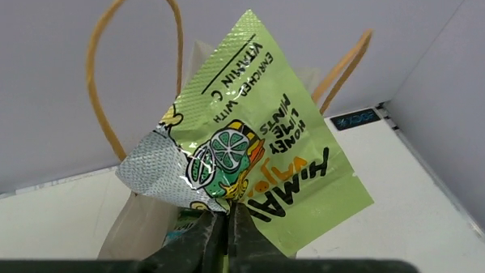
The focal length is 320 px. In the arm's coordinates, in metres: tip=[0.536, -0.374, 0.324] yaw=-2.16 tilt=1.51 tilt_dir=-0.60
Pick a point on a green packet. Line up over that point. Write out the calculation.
Green packet: pixel (243, 136)
Spot straight below the gripper: (228, 209)
Offset right in the picture ≈ 0.001 m
Offset up in the picture ≈ 0.013 m
Picture right, in the arm's axes = (cos(yaw), sin(yaw)) = (cos(-2.16), sin(-2.16)) = (-0.556, -0.831)
Picture up, in the arm's axes = (-sin(yaw), cos(yaw)) = (0.831, -0.556)
Move = offset right × picture right + offset up × picture up = 0.001 × (-0.556, -0.831) + 0.013 × (0.831, -0.556) = (0.010, -0.008) m
New position = tip + move = (0.536, -0.374) + (0.010, -0.008) = (0.546, -0.382) m
Distance to move = √(0.010² + (-0.008)²) = 0.013 m
Lined up already (within 0.02 m)? 0.013 < 0.02, so yes
